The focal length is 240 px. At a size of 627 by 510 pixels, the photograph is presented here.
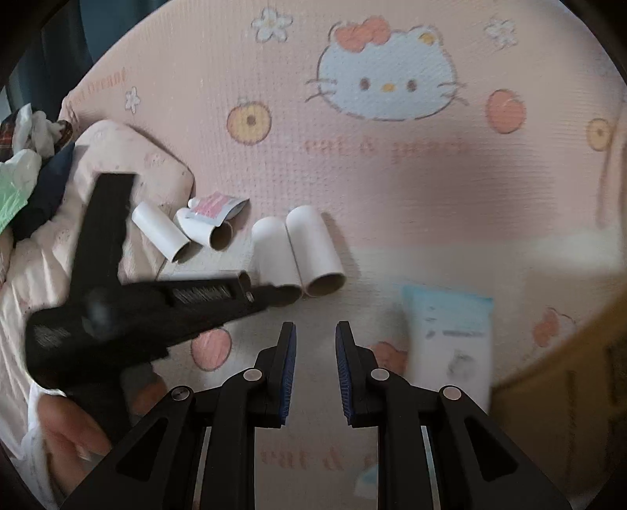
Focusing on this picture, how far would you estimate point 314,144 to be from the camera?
29.0cm

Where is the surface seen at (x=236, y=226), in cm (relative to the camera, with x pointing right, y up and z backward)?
(-10.2, 4.9, -31.0)

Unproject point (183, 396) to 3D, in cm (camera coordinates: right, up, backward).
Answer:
(-4.3, -4.4, -6.2)

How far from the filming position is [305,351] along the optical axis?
212 millimetres

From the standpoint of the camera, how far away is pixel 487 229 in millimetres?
251

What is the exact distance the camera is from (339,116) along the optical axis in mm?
275

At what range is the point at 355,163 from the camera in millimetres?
295

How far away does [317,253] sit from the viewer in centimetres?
24.0

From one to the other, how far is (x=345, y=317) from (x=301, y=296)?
51mm

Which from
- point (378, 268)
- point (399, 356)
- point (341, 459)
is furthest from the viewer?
point (378, 268)

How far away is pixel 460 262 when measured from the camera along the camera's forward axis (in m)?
0.235

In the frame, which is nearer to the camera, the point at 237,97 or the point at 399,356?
the point at 399,356

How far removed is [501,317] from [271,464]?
25.7 centimetres

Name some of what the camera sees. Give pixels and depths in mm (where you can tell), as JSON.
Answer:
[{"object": "pale blue-and-white tube", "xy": [451, 337]}, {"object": "folded pink cushion", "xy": [137, 157], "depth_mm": 285}, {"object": "cardboard box", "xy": [568, 392]}]

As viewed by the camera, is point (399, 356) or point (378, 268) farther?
point (378, 268)

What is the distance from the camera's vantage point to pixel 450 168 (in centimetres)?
28.1

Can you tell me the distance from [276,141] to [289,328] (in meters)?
0.266

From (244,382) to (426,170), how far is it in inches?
12.78
